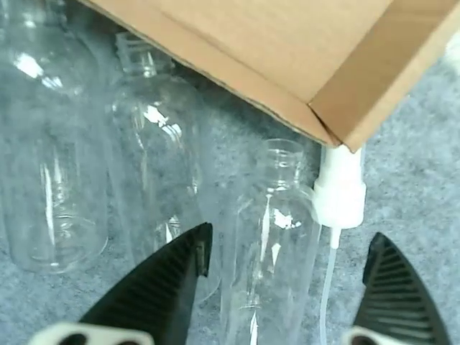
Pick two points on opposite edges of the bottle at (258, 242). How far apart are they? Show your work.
True size ≈ 4.8 cm
Edges: (227, 236), (315, 254)
Size in the image = √((315 − 227)² + (254 − 236)²) = 90 px
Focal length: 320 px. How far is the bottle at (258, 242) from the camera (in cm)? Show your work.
Distance from the camera = focal length × true size / size in the image = 320 × 4.8 / 90 = 17.1 cm
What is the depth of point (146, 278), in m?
0.094
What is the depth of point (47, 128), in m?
0.151
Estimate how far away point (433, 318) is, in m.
0.077
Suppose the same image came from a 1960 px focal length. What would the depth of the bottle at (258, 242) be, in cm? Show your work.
Distance from the camera = focal length × true size / size in the image = 1960 × 4.8 / 90 = 104.5 cm
